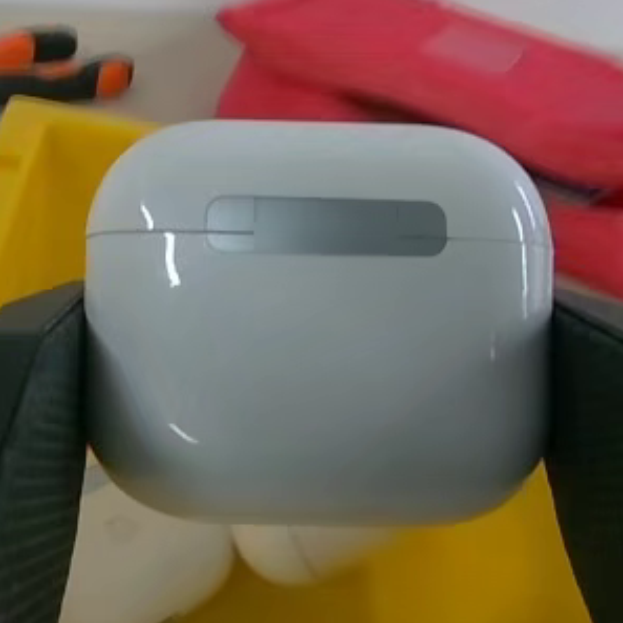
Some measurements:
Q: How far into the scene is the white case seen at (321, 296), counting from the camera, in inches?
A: Approximately 3.4 in
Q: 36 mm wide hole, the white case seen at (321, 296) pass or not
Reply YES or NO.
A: NO
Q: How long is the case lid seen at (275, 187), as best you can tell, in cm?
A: Approximately 4.6 cm
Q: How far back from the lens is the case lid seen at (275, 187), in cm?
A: Approximately 8.7 cm
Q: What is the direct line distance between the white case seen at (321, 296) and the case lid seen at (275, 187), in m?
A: Approximately 0.012 m
